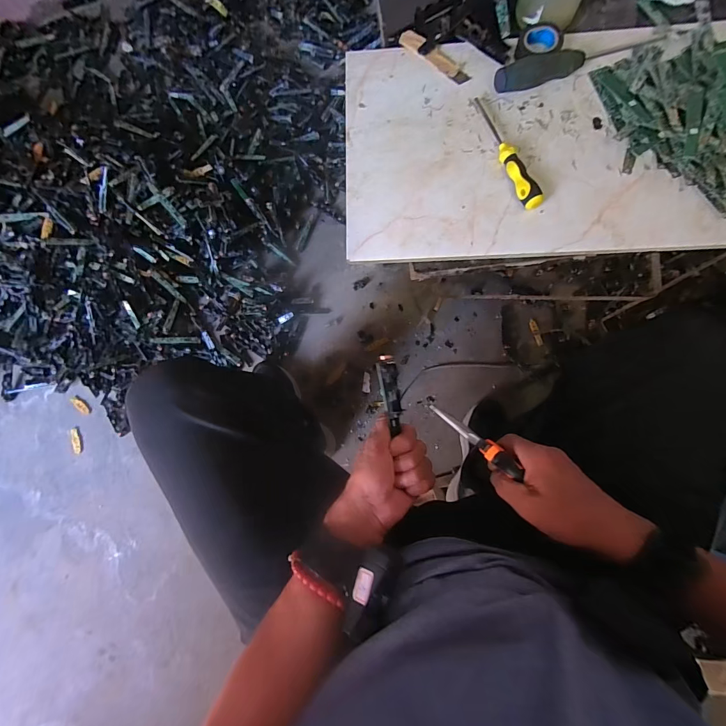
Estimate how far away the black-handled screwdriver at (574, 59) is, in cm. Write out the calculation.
Edges: (498, 93), (662, 37)
True size across the view ≈ 20.9 cm
Apparent size = √((662 - 498)² + (93 - 37)²) = 173 px
Focal length ≈ 360 px
Distance = focal length × true size / apparent size = 360 × 20.9 / 173 = 43.5 cm
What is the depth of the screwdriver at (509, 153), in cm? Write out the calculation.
Edges: (473, 99), (540, 205)
True size across the view ≈ 14.6 cm
Apparent size = √((540 - 473)² + (205 - 99)²) = 125 px
Distance = focal length × true size / apparent size = 360 × 14.6 / 125 = 42.0 cm
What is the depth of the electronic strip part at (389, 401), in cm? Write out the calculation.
Edges: (384, 355), (398, 435)
True size across the view ≈ 8.5 cm
Apparent size = √((398 - 384)² + (435 - 355)²) = 81 px
Distance = focal length × true size / apparent size = 360 × 8.5 / 81 = 37.8 cm
